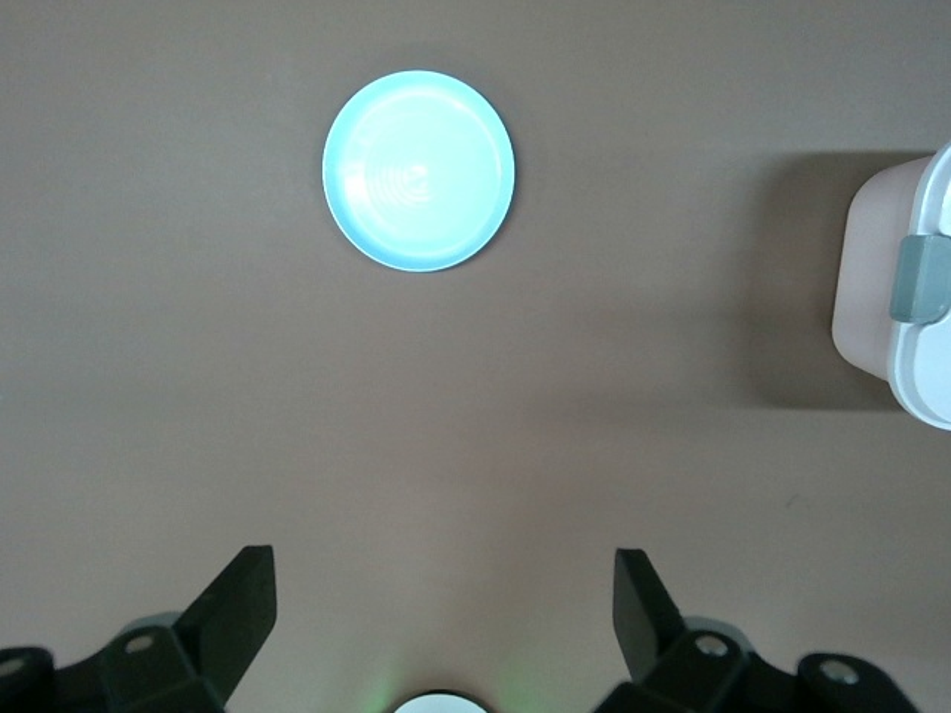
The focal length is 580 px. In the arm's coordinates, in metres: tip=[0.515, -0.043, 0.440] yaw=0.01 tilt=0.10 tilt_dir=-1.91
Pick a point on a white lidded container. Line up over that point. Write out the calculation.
White lidded container: pixel (898, 290)
Spot straight below the gripper: (484, 345)
Error right in the picture ≈ 0.320 m
Error up in the picture ≈ 0.061 m
Picture right, in the arm's axes = (cos(yaw), sin(yaw)) = (cos(0.01), sin(0.01)) = (1.000, 0.010)
Picture up, in the arm's axes = (-sin(yaw), cos(yaw)) = (-0.010, 1.000)
Move = error right × picture right + error up × picture up = 0.320 × (1.000, 0.010) + 0.061 × (-0.010, 1.000) = (0.319, 0.064) m
Target = tip + move = (0.515, -0.043) + (0.319, 0.064) = (0.834, 0.021) m
Distance to move = √(0.319² + 0.064²) = 0.325 m
Already lined up (within 0.02 m)? 0.325 ≥ 0.02, so no
